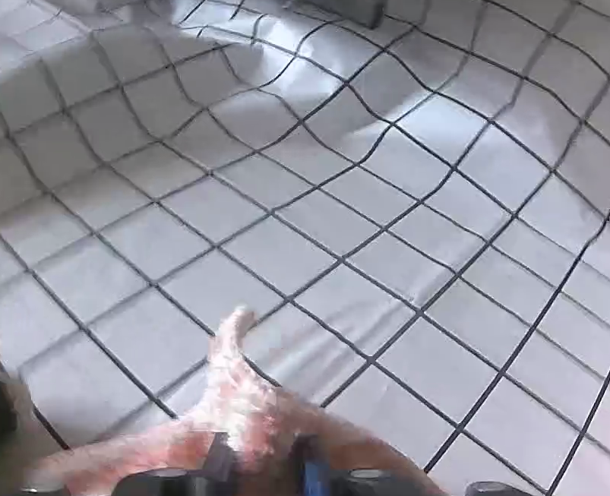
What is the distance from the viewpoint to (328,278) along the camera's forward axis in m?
0.279

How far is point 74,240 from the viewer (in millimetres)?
276

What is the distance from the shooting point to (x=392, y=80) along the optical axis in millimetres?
363

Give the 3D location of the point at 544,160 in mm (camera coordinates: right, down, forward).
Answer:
(144, -55, 323)

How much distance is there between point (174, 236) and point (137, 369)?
84 millimetres

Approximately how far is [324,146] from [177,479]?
296 mm

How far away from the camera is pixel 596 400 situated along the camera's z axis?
24.5cm

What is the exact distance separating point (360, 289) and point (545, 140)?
15.5cm

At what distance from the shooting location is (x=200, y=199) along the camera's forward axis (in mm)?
312

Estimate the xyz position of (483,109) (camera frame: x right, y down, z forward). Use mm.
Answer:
(113, -89, 346)

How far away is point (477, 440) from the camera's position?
0.222m

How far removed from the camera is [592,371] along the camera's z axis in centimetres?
25.9

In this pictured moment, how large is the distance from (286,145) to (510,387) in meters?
0.202

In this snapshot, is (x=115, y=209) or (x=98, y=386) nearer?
(x=98, y=386)

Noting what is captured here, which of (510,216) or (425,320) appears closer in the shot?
(425,320)

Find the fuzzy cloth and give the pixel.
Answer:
[250, 409]

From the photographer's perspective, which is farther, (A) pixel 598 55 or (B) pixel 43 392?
(A) pixel 598 55

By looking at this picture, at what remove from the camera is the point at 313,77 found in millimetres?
374
